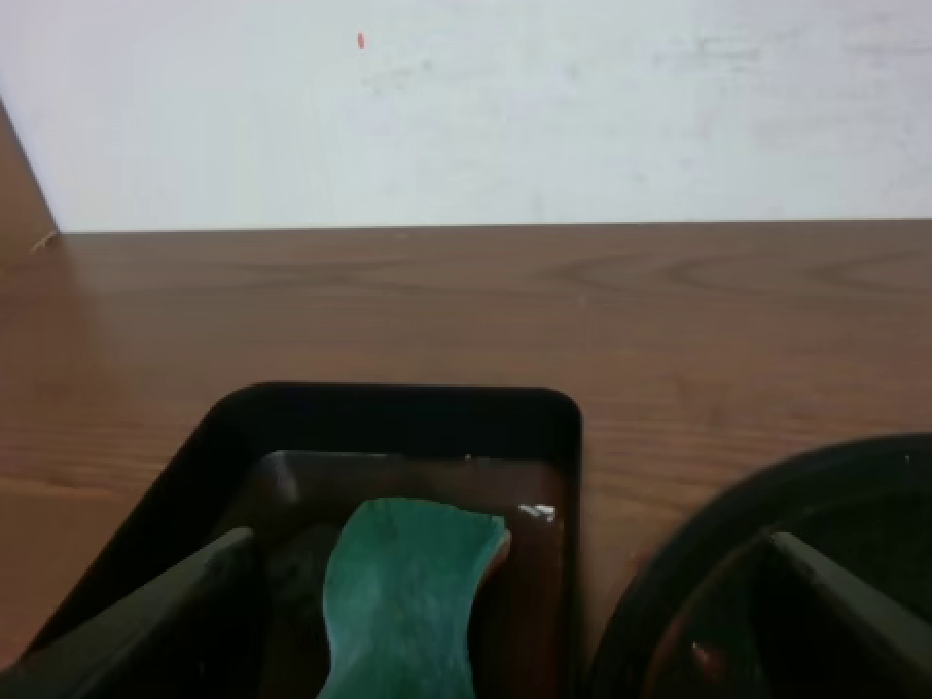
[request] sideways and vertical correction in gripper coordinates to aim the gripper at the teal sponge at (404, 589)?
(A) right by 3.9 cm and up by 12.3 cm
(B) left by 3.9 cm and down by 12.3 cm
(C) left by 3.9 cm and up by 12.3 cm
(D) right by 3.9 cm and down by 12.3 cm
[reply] B
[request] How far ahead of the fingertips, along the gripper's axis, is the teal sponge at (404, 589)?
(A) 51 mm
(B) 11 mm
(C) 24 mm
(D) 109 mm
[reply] D
